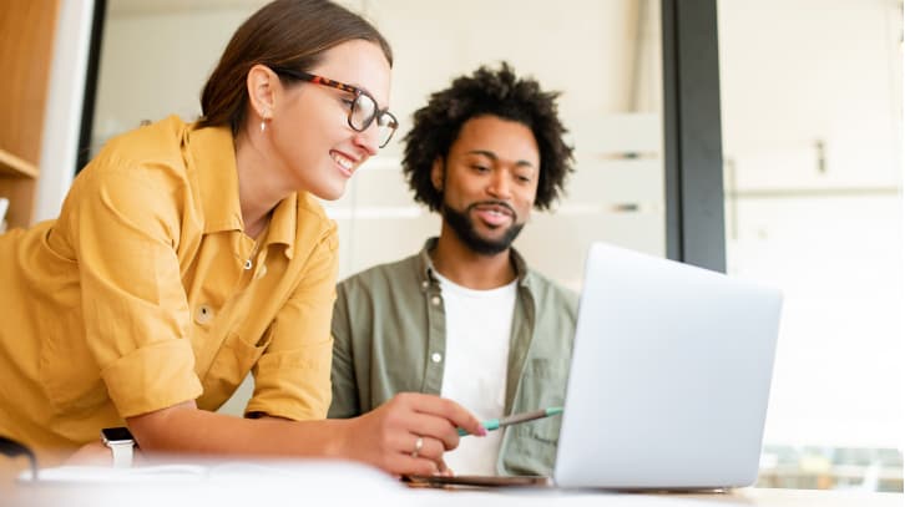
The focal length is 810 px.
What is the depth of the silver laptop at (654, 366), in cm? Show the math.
Edge pixels: (682, 262), (649, 489)
Physical size ≈ 25.2 cm
Size in pixels = sqrt((682 - 649)^2 + (489 - 262)^2) = 229 px
Depth = focal length * physical size / size in pixels = 810 * 25.2 / 229 = 89.1 cm
